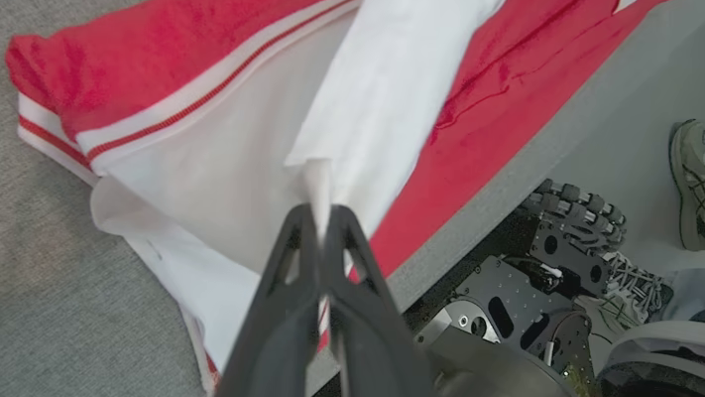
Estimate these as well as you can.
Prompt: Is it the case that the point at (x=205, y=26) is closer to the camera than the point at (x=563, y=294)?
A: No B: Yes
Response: B

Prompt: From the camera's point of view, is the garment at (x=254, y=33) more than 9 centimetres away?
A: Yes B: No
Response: A

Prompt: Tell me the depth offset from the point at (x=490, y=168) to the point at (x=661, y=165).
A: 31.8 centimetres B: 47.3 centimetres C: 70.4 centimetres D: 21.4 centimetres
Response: C

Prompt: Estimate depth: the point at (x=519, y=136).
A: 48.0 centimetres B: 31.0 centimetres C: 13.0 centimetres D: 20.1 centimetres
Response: B

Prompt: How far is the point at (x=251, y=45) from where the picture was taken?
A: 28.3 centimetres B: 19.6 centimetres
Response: B

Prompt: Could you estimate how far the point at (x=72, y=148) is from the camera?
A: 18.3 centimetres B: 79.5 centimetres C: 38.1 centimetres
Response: A

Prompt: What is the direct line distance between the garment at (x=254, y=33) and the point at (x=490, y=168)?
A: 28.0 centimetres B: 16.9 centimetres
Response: B

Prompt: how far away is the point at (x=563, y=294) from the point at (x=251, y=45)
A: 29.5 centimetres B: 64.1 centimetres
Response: B

